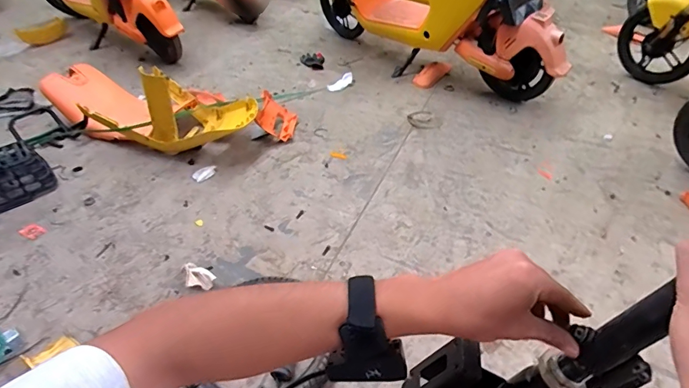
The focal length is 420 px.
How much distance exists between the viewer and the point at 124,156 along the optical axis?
151.3cm

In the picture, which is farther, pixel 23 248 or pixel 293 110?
pixel 293 110

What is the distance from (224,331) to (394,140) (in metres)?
1.465

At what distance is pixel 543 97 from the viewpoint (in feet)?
6.471

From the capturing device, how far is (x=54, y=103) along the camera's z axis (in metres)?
1.630

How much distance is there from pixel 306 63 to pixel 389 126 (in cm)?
70.0

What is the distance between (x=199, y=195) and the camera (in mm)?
1423

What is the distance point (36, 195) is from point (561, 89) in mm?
2220

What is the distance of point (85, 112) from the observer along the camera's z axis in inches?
55.95

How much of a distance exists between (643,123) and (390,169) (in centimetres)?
115.0

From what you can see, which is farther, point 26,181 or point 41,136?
point 41,136

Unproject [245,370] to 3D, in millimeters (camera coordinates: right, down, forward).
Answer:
(-80, 142, 335)

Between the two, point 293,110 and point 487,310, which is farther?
point 293,110

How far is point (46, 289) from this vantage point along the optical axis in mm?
1123

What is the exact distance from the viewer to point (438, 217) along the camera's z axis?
4.532 feet

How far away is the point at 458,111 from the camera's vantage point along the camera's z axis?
1899mm

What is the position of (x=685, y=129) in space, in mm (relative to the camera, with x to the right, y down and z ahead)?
(1211, -229, 1484)

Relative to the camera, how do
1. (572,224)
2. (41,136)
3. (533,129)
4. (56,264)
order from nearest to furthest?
1. (56,264)
2. (572,224)
3. (41,136)
4. (533,129)

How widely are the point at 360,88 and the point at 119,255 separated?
129.9 cm

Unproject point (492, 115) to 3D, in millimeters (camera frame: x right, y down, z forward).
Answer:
(662, -351, 1867)

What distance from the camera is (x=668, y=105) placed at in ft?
6.229

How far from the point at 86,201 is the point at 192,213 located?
1.132 ft

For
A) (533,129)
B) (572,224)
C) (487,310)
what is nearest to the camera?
(487,310)
